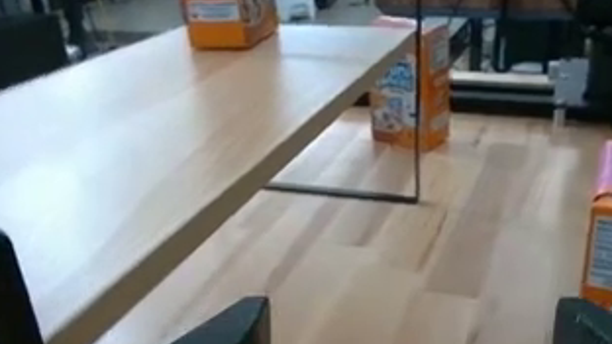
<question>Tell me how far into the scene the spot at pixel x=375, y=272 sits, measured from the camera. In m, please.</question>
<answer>0.448 metres.</answer>
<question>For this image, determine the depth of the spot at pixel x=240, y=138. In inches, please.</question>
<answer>11.3 inches.</answer>
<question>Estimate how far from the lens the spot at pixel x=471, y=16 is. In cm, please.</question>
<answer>177.6 centimetres.</answer>
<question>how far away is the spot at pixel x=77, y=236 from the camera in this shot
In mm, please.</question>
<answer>213 millimetres.</answer>
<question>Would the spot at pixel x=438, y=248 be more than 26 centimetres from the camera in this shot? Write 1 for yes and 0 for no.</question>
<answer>1</answer>
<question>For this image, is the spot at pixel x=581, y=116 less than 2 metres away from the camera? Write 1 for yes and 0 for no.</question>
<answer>1</answer>
